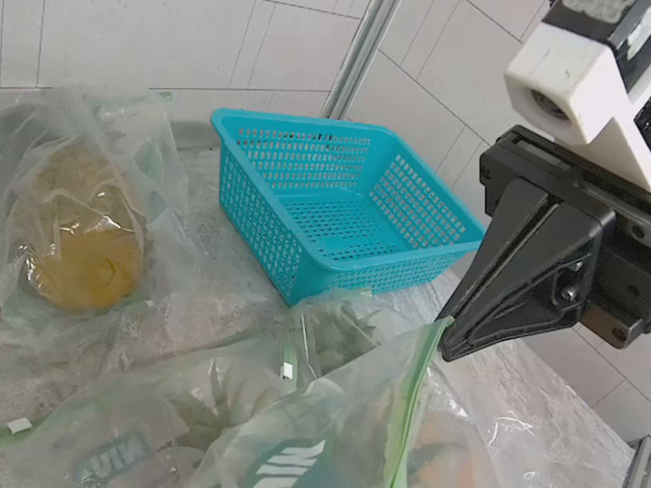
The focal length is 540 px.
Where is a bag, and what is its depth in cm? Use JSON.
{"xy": [74, 182], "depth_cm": 41.7}
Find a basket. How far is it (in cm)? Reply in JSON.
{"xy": [346, 215], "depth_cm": 81.4}
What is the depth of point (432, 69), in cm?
85.1
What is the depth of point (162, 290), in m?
0.545
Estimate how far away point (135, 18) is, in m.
0.581
